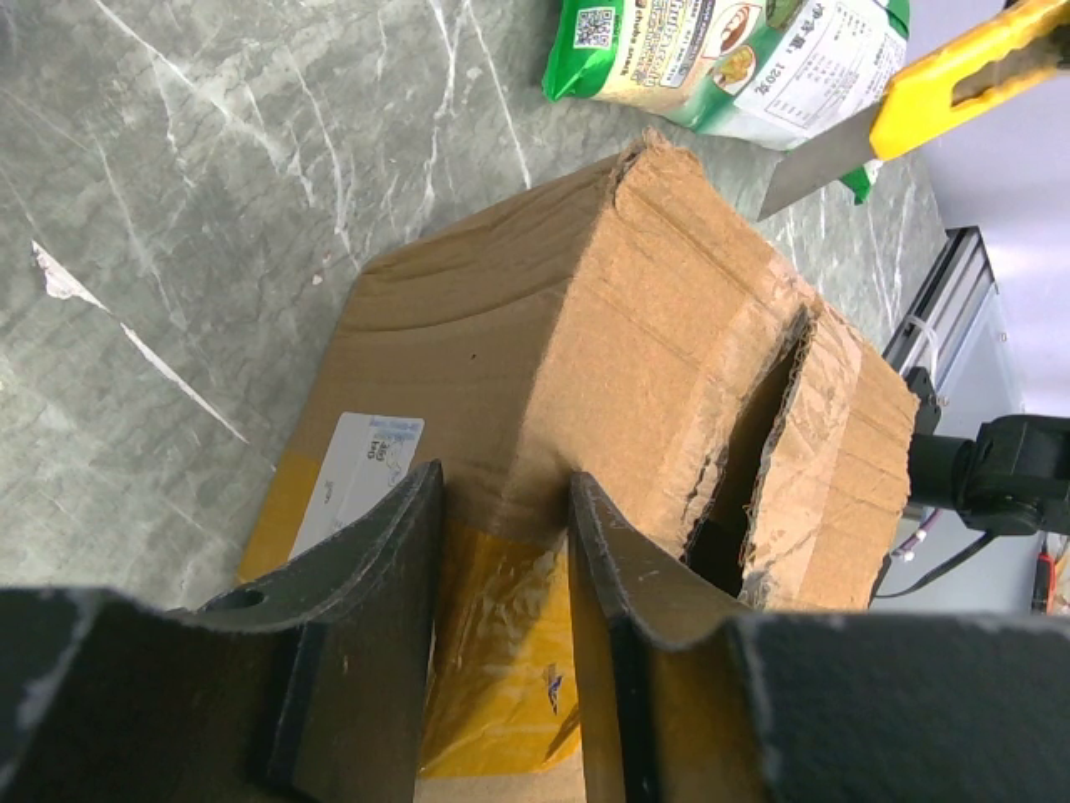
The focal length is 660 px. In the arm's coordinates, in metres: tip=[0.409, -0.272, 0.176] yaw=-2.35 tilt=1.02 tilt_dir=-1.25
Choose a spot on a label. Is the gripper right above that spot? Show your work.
Label: pixel (373, 447)
Going straight down, the gripper lands at: (506, 483)
Offset right in the image ≈ -0.010 m
Offset up in the image ≈ 0.004 m
Image right, in the arm's axes = (cos(yaw), sin(yaw)) = (cos(-2.35), sin(-2.35)) = (-0.703, -0.711)
Image up, in the arm's axes = (-sin(yaw), cos(yaw)) = (0.711, -0.703)
Move = offset right * image right + offset up * image up = -0.010 * (-0.703, -0.711) + 0.004 * (0.711, -0.703) = (0.010, 0.004) m
Target = tip + move = (0.409, -0.272) + (0.010, 0.004) = (0.419, -0.268) m
Length of the move = sqrt(0.010^2 + 0.004^2) = 0.011 m
Lined up (within 0.02 m)? 0.011 < 0.02, so yes
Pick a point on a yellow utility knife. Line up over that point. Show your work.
Yellow utility knife: pixel (1015, 51)
Going straight down, the gripper lands at: (506, 483)
Offset right in the image ≈ 0.088 m
Offset up in the image ≈ 0.097 m
Image right, in the arm's axes = (cos(yaw), sin(yaw)) = (cos(-2.35), sin(-2.35)) = (-0.703, -0.711)
Image up, in the arm's axes = (-sin(yaw), cos(yaw)) = (0.711, -0.703)
Move = offset right * image right + offset up * image up = 0.088 * (-0.703, -0.711) + 0.097 * (0.711, -0.703) = (0.007, -0.131) m
Target = tip + move = (0.409, -0.272) + (0.007, -0.131) = (0.416, -0.403) m
Length of the move = sqrt(0.007^2 + (-0.131)^2) = 0.131 m
Already lined up (within 0.02 m)? 0.131 >= 0.02, so no
